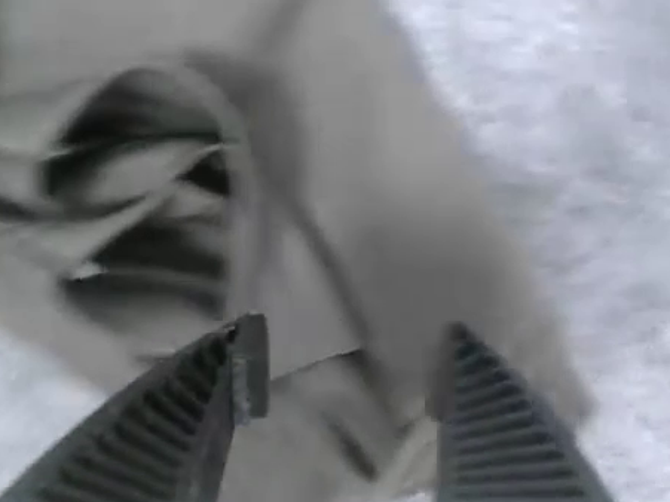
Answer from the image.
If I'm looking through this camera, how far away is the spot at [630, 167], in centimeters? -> 18.7 centimeters
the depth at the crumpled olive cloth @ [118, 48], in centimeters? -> 15.6 centimeters
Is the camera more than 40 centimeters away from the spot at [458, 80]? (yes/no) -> No
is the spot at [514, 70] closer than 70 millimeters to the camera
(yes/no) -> No
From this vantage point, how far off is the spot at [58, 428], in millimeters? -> 191 millimeters
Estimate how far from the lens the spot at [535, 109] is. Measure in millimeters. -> 178 millimeters
